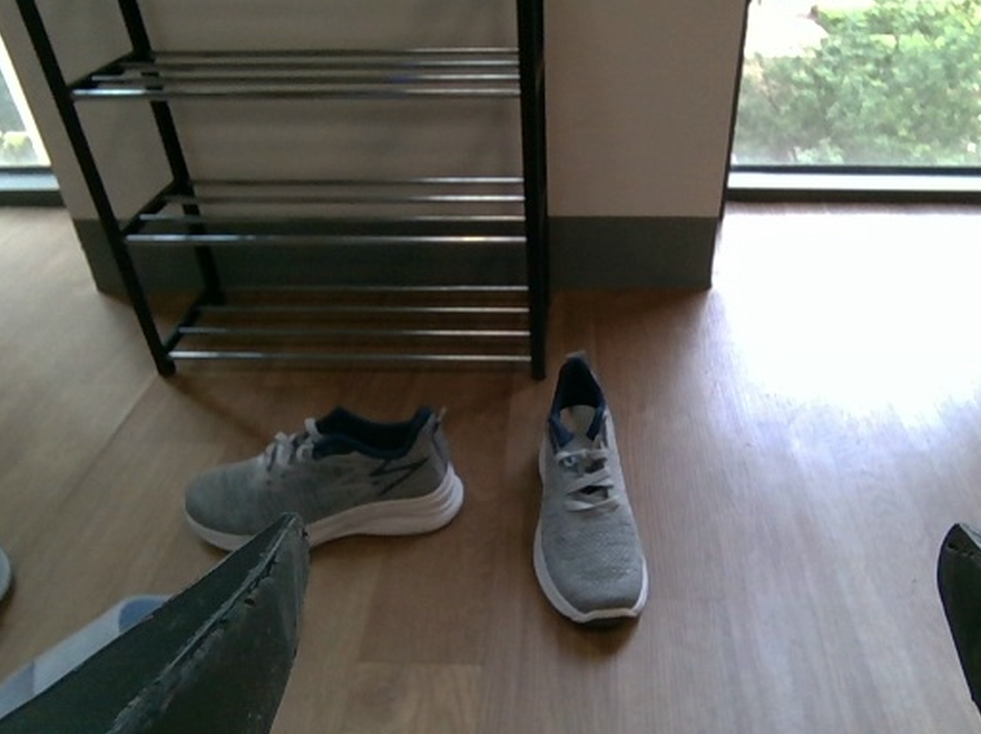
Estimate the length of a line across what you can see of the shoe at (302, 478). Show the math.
Real span ≈ 27.2 cm
Opposite edges: (187, 490), (450, 463)
Span in pixels = sqrt((450 - 187)^2 + (490 - 463)^2) = 264 px
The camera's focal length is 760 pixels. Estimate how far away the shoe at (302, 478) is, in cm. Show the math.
Depth = focal length * real span / span in pixels = 760 * 27.2 / 264 = 78.3 cm
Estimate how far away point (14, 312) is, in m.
1.146
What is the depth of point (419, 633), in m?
0.678
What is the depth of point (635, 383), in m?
0.994
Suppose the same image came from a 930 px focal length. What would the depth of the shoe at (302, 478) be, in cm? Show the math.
Depth = focal length * real span / span in pixels = 930 * 27.2 / 264 = 95.8 cm
